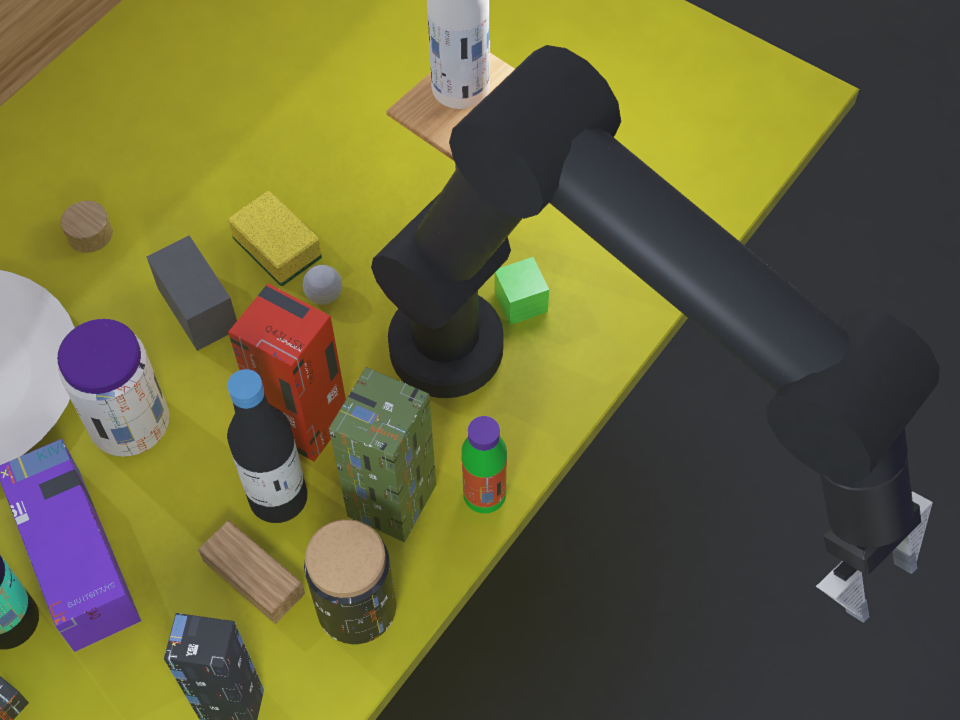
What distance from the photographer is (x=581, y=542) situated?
87.68 inches

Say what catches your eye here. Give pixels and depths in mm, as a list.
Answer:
- cylinder [86, 226]: 1630 mm
- block [192, 292]: 1546 mm

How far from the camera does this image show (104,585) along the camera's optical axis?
1372mm

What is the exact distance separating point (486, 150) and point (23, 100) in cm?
85.5

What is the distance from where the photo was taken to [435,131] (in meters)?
1.43

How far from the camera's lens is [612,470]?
2288mm

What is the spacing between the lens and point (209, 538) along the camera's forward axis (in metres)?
1.44

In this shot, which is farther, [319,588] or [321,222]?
[321,222]

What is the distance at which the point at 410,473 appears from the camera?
1383 mm

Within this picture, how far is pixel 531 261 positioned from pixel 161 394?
41.3 centimetres

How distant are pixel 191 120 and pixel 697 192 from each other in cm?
59.9

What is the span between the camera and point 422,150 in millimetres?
1717

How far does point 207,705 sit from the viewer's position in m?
1.32

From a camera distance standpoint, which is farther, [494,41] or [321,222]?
[494,41]

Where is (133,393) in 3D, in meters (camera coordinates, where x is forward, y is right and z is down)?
(1.427, -0.335, 0.032)

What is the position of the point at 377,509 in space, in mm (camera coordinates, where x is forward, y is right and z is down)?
(1427, -99, 145)

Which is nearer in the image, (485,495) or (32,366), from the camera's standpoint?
(485,495)

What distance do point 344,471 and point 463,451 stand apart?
11.5cm
